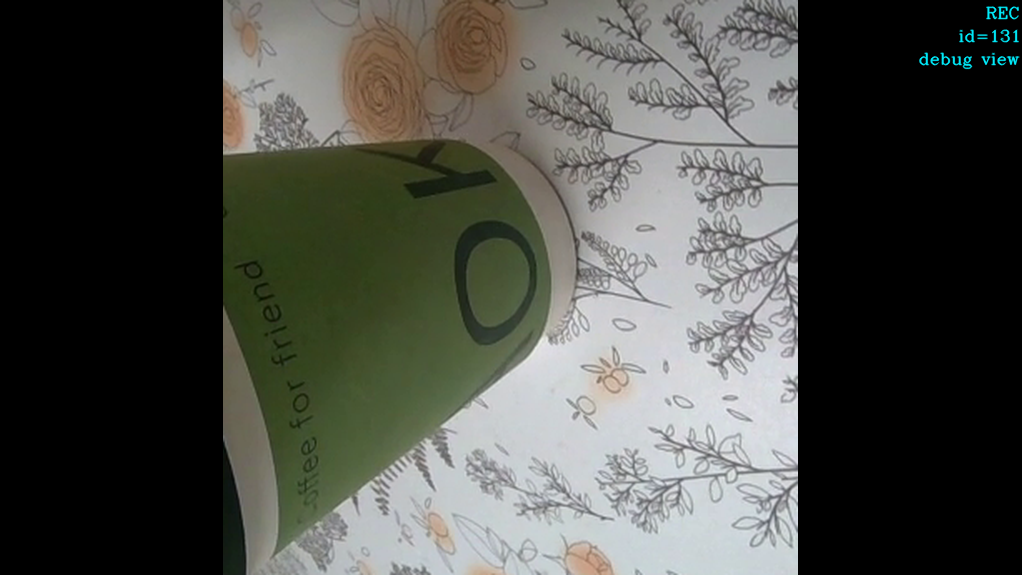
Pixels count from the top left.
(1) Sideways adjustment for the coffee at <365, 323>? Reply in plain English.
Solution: 2.2 cm left to line up with the coffee at <365, 323>.
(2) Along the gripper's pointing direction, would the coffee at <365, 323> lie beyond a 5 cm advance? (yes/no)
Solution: no
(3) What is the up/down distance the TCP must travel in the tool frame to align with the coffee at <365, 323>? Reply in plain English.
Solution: Move 1.0 cm up.
